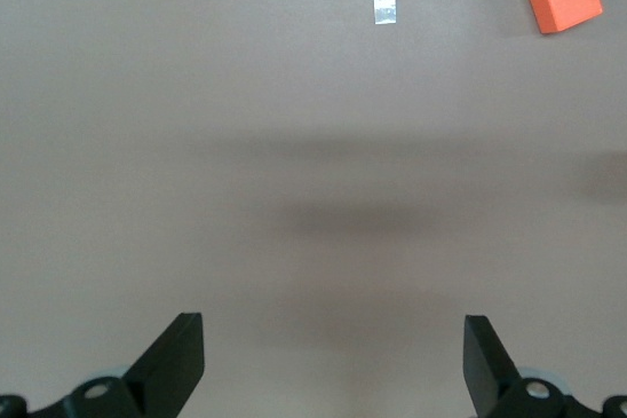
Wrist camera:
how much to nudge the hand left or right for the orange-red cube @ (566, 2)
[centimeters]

right: 22.0

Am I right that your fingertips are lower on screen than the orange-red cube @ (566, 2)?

yes

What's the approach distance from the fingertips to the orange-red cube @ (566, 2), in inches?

12.2

